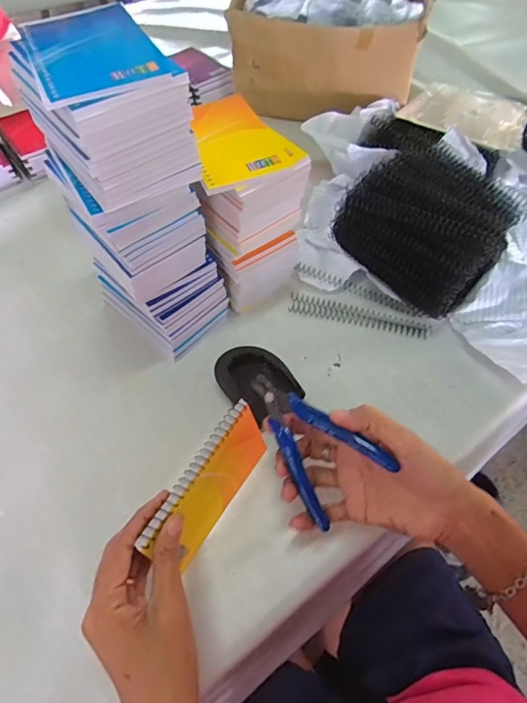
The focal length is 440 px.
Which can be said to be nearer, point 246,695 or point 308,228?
point 246,695

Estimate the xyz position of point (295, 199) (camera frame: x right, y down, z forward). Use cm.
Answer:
(3.2, -15.0, 42.7)

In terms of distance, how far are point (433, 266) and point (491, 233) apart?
0.072 m

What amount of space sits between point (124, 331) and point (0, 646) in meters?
0.299

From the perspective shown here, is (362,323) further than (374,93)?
No

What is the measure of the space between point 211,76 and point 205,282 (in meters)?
0.476

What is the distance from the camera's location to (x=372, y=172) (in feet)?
1.622

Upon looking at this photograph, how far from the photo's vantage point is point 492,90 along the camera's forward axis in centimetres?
74.2

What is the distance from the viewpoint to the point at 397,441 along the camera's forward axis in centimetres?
31.6

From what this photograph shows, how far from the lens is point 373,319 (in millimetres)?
497

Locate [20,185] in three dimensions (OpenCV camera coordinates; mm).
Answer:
(-352, -241, 646)

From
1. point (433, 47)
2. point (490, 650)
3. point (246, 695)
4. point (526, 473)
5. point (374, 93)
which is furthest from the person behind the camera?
point (526, 473)

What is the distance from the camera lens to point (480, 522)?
1.054 feet

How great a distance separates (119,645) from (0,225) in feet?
1.749

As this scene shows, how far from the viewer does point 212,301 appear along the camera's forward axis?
0.485 metres

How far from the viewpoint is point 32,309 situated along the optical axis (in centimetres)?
54.9

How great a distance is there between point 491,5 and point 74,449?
4.680 feet

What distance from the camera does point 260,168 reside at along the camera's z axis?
377 millimetres

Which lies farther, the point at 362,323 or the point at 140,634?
the point at 362,323

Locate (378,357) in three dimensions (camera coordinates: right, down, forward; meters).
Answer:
(0.125, 0.005, 0.479)

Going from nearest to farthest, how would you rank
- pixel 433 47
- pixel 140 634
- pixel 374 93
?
pixel 140 634 < pixel 374 93 < pixel 433 47

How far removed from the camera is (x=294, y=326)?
1.650 feet

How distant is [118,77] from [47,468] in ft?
1.131
